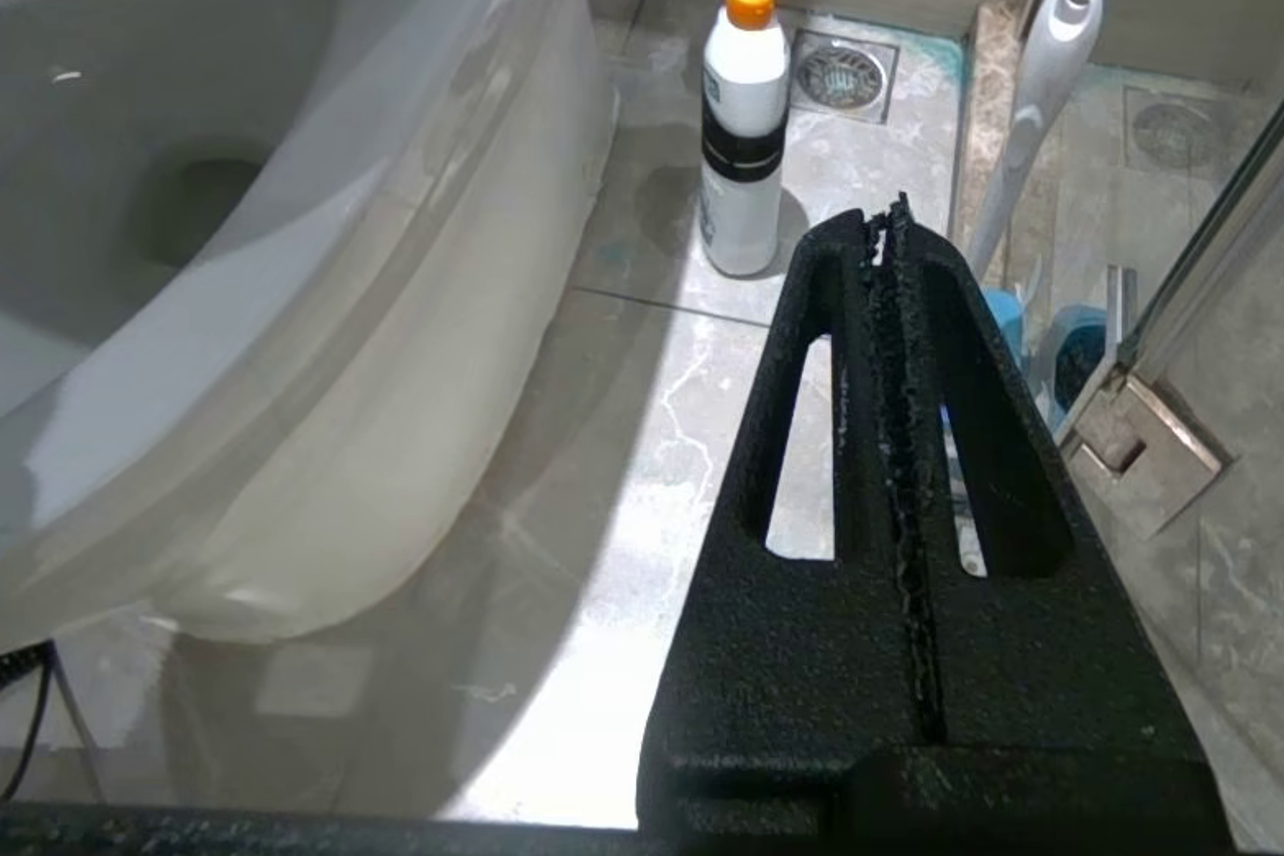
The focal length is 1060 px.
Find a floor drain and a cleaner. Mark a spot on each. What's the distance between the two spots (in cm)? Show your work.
Floor drain: pixel (842, 66), depth ≈ 96.8 cm
Cleaner: pixel (746, 41), depth ≈ 67.0 cm
Difference across the image ≈ 9.6 cm
Depth difference = 96.8 − 67.0 = 29.8 cm
Straight-line distance = √(difference across the image² + depth difference²) = √(9.6² + 29.8²) = 31.3 cm
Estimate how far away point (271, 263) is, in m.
0.382
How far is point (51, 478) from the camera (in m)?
0.332
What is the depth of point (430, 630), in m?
0.695
